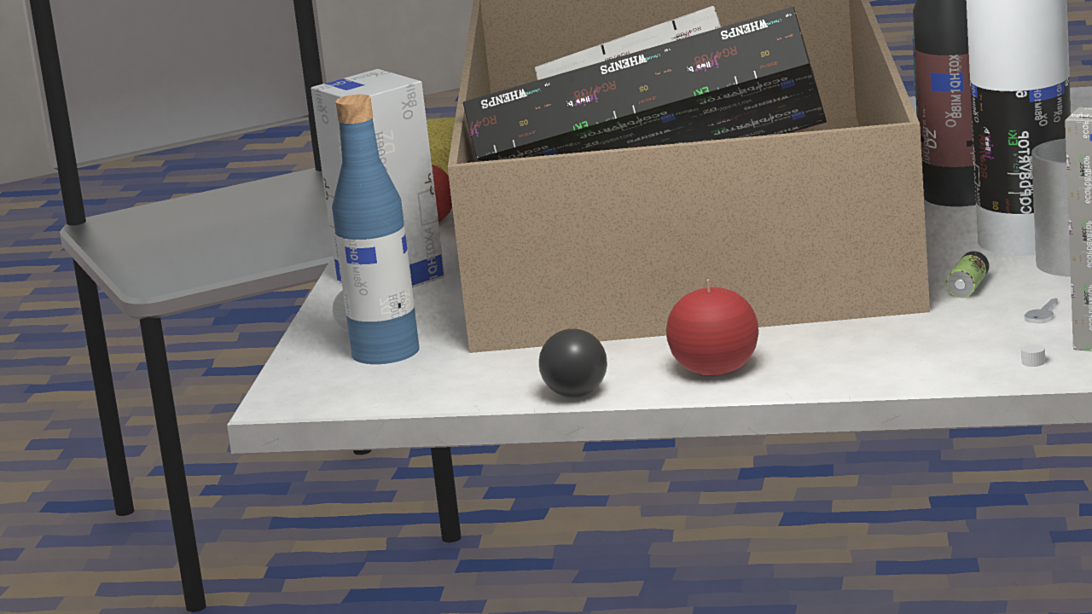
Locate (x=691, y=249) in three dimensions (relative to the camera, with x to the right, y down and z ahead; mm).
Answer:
(125, -49, 2333)

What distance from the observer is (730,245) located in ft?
7.647

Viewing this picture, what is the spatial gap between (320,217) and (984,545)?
1.028 meters

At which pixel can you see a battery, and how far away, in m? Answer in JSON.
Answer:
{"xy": [967, 274], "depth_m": 2.364}

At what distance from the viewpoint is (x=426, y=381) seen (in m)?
2.315

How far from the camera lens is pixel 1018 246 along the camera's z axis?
8.062ft

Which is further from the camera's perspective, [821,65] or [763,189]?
[821,65]

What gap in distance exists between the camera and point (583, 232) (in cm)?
232.9

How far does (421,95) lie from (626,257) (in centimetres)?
28.9

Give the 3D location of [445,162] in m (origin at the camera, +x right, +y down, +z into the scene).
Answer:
(-0.104, -0.150, 2.828)

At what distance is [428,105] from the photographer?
6027 millimetres

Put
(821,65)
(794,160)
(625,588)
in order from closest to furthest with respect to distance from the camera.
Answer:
(794,160) < (821,65) < (625,588)

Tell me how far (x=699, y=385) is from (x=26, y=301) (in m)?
3.003

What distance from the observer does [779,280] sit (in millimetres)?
2342

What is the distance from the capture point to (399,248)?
7.681 ft

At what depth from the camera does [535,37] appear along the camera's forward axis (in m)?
2.879

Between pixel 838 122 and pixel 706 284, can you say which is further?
pixel 838 122

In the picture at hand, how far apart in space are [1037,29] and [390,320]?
0.622m

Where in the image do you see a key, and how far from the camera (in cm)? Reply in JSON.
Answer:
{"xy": [1042, 313], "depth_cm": 231.1}
